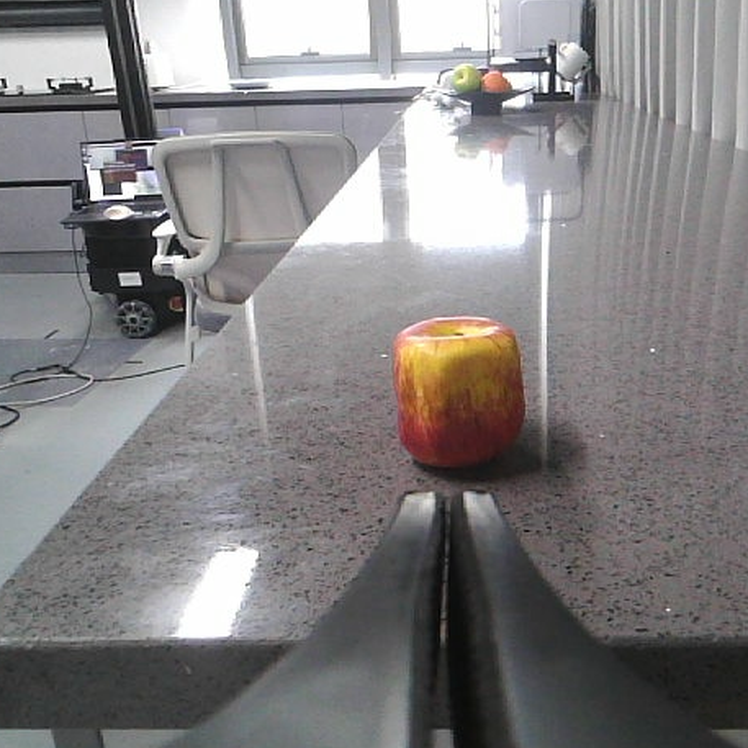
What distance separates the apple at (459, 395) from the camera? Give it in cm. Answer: ~36.7 cm
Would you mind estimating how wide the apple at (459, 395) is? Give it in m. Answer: ~0.061 m
